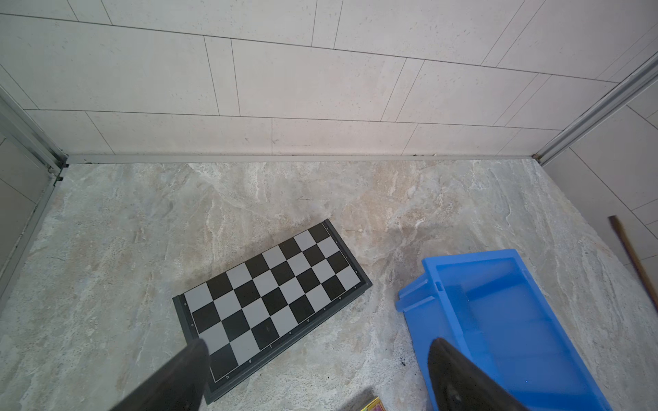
In the direction the gripper is pointing, how far off is the bright blue rectangular plastic bin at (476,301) in cm? A rough figure will do.
=> 21 cm
Approach-axis distance from fingertips to the checkerboard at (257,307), please. Measure in cm. A rough figure will do.
=> 16 cm
side-to-side offset of the bright blue rectangular plastic bin from fingertips
Measure in cm. A rough figure will do.
=> 26 cm to the right
Is the checkerboard left or right of the gripper, and by how much in cm? A rough figure will do.
=> 8 cm to the left
